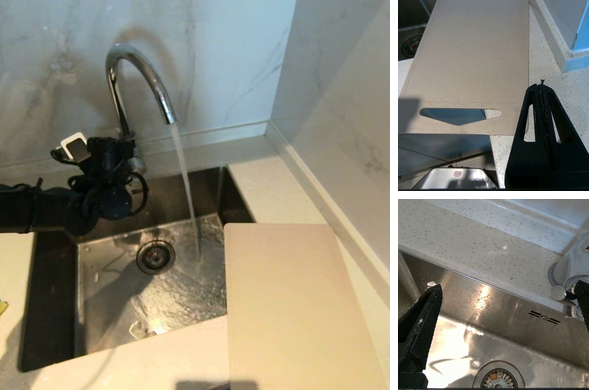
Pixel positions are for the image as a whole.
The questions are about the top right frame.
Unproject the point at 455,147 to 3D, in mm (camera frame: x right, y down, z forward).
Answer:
(-175, 249, 845)

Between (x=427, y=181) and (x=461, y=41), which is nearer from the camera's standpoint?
(x=461, y=41)

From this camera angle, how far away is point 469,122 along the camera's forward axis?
0.331 metres

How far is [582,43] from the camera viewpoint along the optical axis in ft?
0.938

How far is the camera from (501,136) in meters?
0.296

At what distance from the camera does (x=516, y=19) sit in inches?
16.47

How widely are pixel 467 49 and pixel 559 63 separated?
20.6 cm

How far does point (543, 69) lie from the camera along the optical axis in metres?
0.346

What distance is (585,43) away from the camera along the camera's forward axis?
0.286m

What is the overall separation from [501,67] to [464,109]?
0.115 meters

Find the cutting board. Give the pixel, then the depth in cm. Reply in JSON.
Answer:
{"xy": [469, 66], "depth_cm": 37.5}

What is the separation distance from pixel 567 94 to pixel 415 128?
0.287 meters

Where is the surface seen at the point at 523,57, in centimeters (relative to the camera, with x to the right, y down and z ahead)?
(6.5, -8.2, 36.3)

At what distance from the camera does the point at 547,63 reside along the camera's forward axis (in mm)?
350

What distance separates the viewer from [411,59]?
0.416 meters

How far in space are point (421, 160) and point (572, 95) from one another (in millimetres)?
836

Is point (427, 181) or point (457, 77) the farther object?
point (427, 181)
